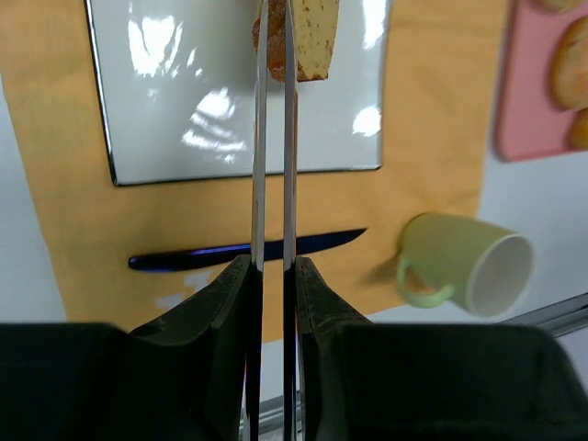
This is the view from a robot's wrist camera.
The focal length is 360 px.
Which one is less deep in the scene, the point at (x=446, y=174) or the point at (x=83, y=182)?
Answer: The point at (x=83, y=182).
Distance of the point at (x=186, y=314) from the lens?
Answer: 86 millimeters.
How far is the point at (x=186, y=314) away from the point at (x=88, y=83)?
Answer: 210 millimeters.
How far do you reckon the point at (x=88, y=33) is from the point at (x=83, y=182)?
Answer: 95 millimeters.
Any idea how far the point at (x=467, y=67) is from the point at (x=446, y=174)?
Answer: 106 millimeters.
